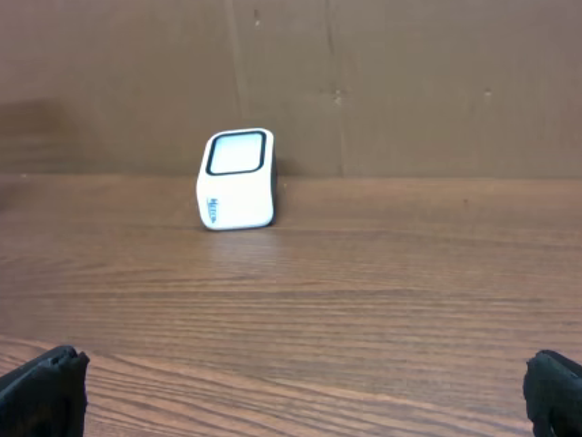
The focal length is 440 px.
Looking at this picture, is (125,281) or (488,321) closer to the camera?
(488,321)

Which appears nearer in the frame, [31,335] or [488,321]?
[488,321]

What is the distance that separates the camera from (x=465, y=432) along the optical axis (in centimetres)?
26.5

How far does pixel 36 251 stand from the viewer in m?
0.56

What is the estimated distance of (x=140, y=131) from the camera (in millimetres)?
729

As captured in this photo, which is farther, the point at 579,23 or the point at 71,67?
the point at 71,67

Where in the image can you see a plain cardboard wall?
[498,48]

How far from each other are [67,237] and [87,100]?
0.27m

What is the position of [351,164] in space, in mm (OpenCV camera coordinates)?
(88, -79, 633)

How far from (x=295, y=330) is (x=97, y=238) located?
32.5cm

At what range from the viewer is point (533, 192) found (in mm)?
523

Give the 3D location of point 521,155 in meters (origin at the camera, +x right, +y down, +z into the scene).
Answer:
(0.297, -0.080, 0.548)

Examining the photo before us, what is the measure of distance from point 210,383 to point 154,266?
19.4 cm

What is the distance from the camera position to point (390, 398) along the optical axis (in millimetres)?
295

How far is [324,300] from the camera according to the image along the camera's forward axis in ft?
1.31

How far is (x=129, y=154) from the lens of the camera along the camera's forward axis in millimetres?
760

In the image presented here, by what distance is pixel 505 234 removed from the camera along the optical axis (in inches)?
17.71

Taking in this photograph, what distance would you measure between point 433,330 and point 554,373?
276 mm
